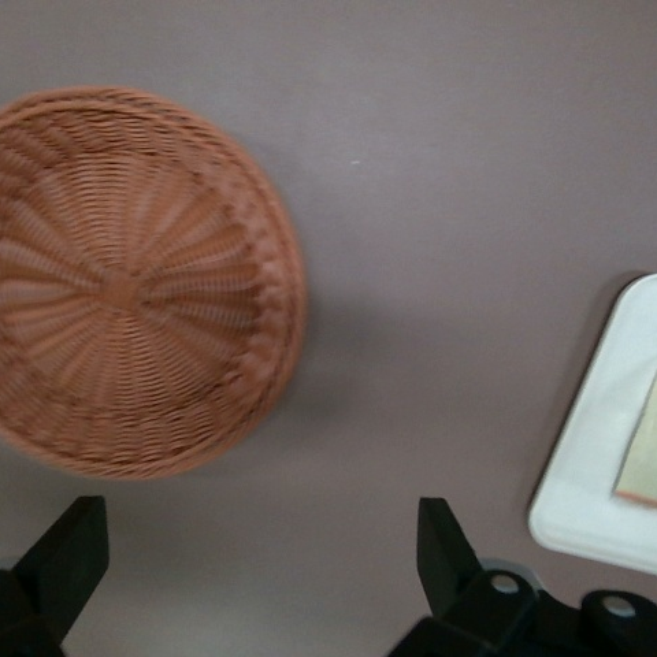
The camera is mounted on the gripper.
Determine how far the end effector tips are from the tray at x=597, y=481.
Distance from the fingertips to the tray at x=597, y=481: 42.8 cm.
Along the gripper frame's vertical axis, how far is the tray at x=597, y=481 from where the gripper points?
The gripper's vertical error to the tray at x=597, y=481, expressed in its own frame, is 13.1 cm down.
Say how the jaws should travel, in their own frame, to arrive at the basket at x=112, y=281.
Seen from the gripper's frame, the fingertips reach the basket at x=112, y=281 by moving 14.2 cm left, 5.1 cm up and 27.7 cm forward.
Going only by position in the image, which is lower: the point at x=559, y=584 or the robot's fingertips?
The point at x=559, y=584 is lower in the image.
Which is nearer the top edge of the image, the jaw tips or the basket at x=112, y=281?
The basket at x=112, y=281 is nearer the top of the image than the jaw tips.
